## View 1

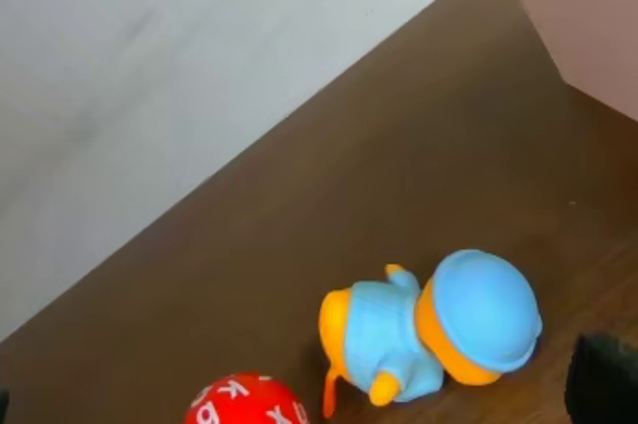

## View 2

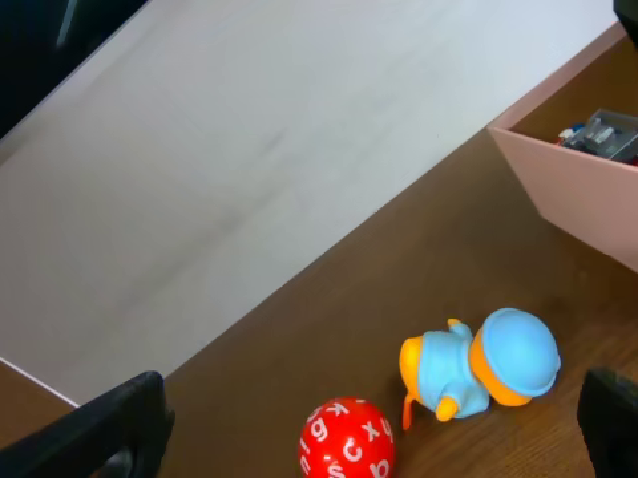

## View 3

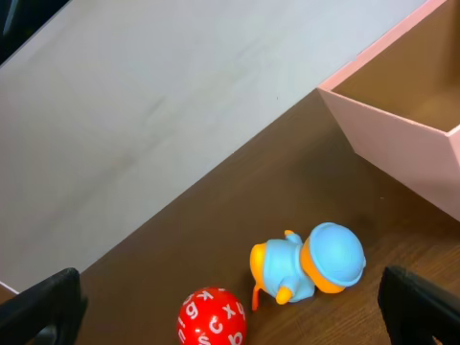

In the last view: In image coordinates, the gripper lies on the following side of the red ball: right.
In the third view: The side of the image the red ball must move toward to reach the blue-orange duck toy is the right.
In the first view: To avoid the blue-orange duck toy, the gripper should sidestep left.
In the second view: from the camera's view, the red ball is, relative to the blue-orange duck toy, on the left.
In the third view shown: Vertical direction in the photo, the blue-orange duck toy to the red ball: down.
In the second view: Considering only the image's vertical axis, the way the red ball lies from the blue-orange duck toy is down.
